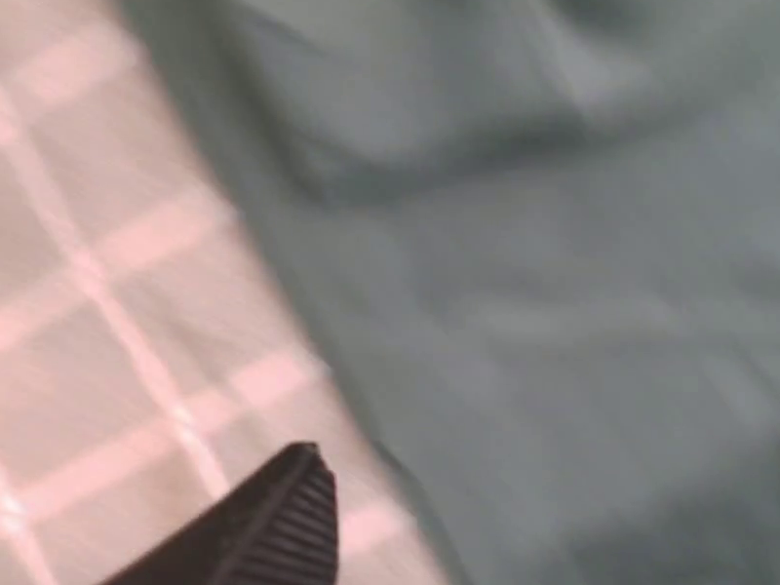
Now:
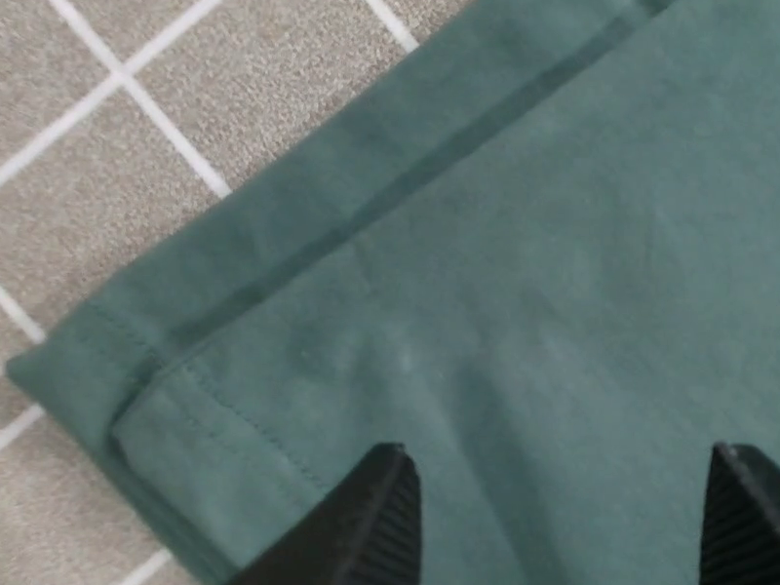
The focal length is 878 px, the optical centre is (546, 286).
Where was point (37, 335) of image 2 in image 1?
out of view
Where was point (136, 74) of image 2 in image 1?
out of view
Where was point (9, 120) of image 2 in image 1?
out of view
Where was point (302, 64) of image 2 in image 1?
out of view
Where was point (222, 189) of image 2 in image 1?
out of view
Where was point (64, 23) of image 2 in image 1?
out of view
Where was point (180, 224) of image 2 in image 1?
out of view
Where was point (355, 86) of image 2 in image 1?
out of view
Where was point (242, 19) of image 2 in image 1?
out of view
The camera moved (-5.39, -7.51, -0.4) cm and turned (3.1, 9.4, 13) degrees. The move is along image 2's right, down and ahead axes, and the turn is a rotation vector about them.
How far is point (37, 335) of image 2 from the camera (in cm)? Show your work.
Match in image 1: out of view, so can't triangulate
Depth by eye ≈ 17.7 cm
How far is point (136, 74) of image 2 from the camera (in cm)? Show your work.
Match in image 1: out of view, so can't triangulate
Depth by eye ≈ 17.4 cm
